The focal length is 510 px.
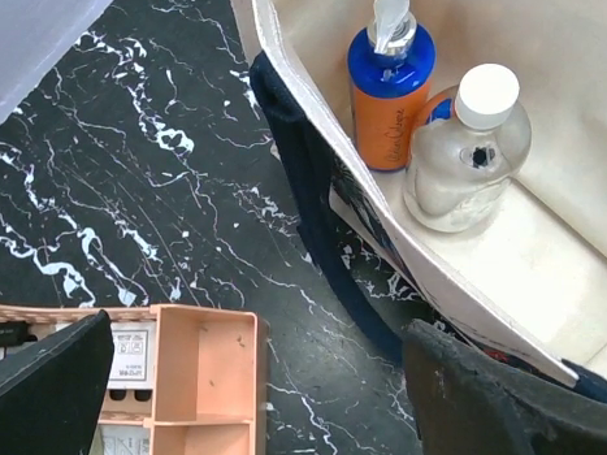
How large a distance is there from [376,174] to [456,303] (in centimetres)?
25.5

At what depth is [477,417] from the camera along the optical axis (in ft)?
0.320

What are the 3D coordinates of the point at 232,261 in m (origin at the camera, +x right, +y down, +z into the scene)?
(-0.065, 0.031, 0.456)

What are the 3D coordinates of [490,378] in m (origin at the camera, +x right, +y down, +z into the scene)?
(0.035, 0.029, 0.097)

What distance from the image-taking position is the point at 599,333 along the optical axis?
39.8 centimetres

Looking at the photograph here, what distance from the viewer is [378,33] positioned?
0.975 feet

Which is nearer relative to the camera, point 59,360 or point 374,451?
point 59,360

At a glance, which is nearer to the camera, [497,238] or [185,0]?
[497,238]

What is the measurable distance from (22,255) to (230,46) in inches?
11.68

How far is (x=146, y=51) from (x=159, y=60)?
2.0 cm

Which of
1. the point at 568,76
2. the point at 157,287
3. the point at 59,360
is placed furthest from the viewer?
the point at 157,287

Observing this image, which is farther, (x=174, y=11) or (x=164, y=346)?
(x=174, y=11)

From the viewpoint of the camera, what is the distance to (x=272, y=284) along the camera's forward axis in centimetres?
44.5

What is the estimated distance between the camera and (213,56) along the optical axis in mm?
522

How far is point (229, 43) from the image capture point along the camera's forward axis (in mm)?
523

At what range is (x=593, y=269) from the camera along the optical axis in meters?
0.412

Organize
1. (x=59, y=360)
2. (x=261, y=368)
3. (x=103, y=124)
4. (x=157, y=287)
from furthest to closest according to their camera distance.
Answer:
(x=103, y=124) > (x=157, y=287) > (x=261, y=368) > (x=59, y=360)

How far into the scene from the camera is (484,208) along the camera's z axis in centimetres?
38.4

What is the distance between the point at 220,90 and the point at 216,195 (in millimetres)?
111

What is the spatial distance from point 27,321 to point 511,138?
40.4 cm

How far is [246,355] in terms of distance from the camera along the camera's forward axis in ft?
1.397

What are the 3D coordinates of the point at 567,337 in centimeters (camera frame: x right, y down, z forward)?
(20.0, 8.4, 39.9)
